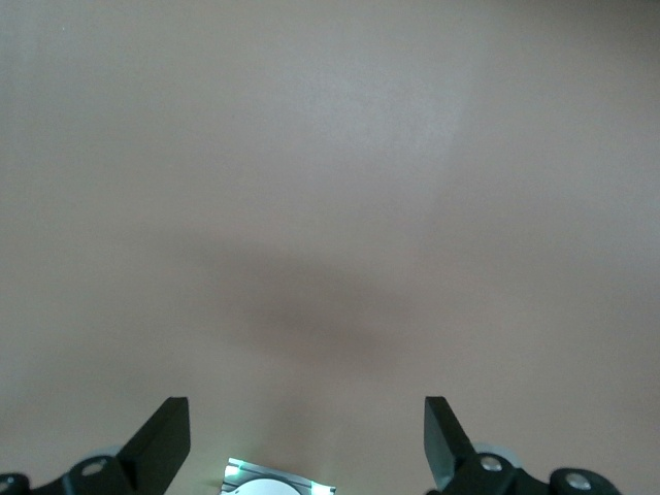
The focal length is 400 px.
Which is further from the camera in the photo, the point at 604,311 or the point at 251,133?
the point at 604,311

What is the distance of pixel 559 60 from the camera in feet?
1.805

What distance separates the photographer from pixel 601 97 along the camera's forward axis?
1.835ft

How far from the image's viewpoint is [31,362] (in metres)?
0.659

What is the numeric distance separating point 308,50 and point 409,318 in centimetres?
42.3

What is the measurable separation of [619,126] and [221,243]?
607 mm

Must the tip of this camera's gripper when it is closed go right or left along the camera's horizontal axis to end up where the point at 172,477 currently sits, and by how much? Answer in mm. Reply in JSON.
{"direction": "left", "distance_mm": 43}

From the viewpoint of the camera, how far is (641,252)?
604 millimetres

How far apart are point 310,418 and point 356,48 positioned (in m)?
0.579

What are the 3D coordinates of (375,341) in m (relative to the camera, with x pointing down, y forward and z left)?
(0.144, 0.642, -0.069)

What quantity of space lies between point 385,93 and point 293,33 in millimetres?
151

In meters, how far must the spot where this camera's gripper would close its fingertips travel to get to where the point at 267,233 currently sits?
0.461

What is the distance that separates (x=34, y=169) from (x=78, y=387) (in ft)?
1.179

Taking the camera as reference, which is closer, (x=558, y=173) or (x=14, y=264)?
(x=558, y=173)

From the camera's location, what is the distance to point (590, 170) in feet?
1.905

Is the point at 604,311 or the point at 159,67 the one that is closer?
the point at 159,67

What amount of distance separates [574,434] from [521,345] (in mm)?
193

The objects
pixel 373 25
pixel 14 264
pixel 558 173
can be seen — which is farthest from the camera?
pixel 14 264

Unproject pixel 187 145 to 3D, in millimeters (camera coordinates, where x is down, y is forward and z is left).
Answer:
(-155, 583, 214)

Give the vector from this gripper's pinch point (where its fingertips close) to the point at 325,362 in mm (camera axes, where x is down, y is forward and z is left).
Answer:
(118, 487, 2)

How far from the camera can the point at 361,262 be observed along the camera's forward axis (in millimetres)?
615

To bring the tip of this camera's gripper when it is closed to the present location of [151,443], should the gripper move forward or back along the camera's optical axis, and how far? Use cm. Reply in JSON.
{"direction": "back", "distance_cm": 4.6}

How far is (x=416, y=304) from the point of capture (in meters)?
0.628

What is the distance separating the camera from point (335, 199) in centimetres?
59.5

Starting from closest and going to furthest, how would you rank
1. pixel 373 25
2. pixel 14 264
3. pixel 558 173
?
pixel 373 25 < pixel 558 173 < pixel 14 264

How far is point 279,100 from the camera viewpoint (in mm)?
567

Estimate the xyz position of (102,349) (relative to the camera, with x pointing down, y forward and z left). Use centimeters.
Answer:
(16.0, 65.2, 37.9)
